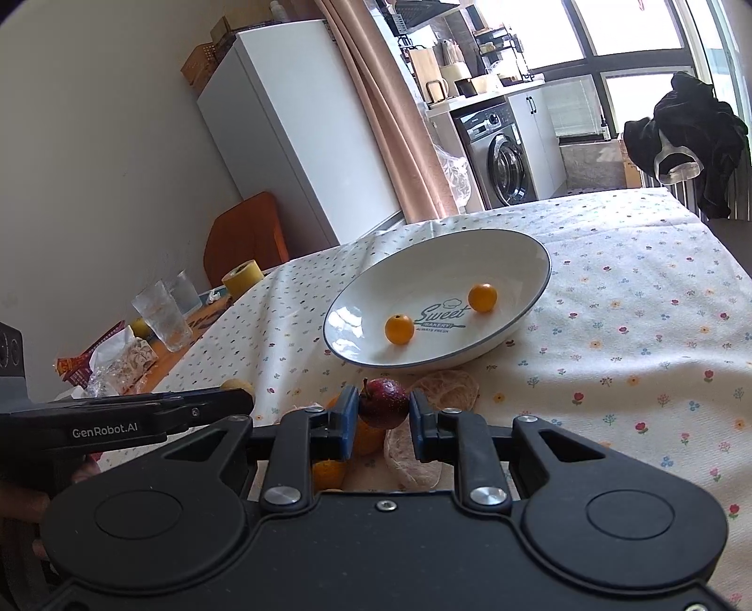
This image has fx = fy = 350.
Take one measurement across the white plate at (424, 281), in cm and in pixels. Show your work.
Actual size ~ 18.8 cm
Edges: (330, 348), (549, 258)
Size in pixels = sqrt((549 - 330)**2 + (348 - 258)**2) = 237 px
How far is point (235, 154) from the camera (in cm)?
119.8
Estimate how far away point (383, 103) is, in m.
1.110
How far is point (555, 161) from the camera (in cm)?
218.6
